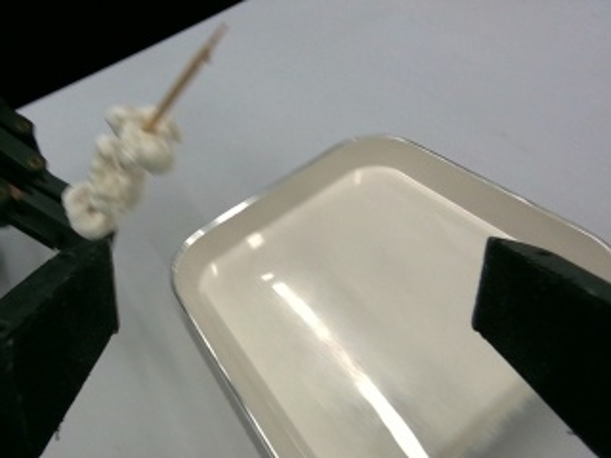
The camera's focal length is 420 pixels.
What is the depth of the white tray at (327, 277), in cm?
20.0
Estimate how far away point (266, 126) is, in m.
0.309
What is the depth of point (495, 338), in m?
0.090
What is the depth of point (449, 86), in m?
0.285
